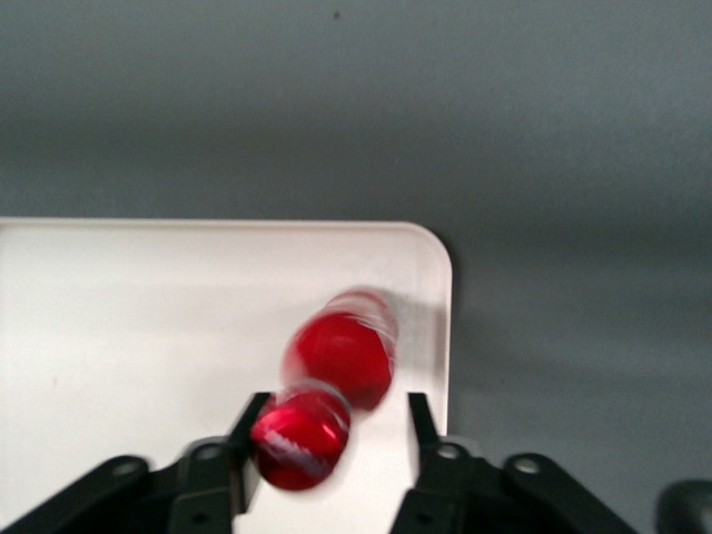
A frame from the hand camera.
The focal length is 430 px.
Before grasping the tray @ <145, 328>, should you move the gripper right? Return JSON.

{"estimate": false}

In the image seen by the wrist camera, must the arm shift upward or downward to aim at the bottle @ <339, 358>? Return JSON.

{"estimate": "up"}

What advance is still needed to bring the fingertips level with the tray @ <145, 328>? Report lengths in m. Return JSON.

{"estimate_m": 0.170}

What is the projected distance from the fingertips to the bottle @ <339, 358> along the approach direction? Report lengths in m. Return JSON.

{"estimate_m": 0.012}

